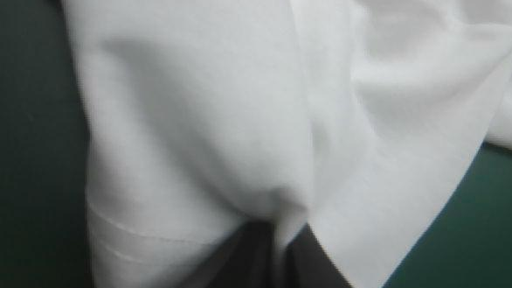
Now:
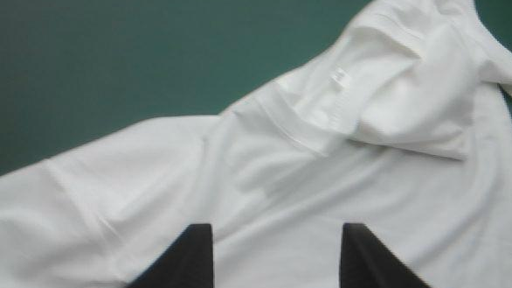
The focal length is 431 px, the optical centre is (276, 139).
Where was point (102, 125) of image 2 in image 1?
out of view
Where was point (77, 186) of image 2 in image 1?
out of view
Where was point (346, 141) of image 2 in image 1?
out of view
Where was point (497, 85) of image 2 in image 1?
out of view
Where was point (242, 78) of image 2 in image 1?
out of view
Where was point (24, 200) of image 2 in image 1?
out of view
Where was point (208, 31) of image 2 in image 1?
out of view
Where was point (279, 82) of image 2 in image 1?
out of view
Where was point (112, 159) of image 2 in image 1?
out of view
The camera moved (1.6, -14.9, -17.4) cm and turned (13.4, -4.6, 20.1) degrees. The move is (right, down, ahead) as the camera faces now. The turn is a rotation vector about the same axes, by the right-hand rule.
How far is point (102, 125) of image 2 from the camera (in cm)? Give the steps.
In image 1: out of view, so can't triangulate
Estimated depth ~ 37.2 cm
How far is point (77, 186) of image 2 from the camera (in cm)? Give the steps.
In image 1: out of view, so can't triangulate
Estimated depth ~ 34.1 cm
